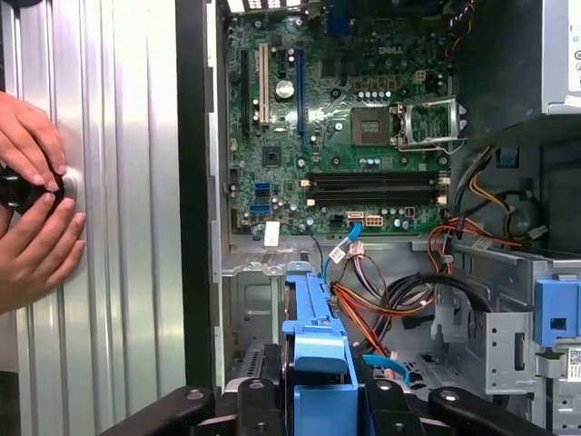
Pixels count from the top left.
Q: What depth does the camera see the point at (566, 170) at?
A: 362mm.
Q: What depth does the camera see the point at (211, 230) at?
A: 253mm.
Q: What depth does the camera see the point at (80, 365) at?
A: 434mm.
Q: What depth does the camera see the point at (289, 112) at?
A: 397mm.
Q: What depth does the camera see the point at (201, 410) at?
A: 98mm.
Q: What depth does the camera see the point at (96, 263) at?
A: 430mm.
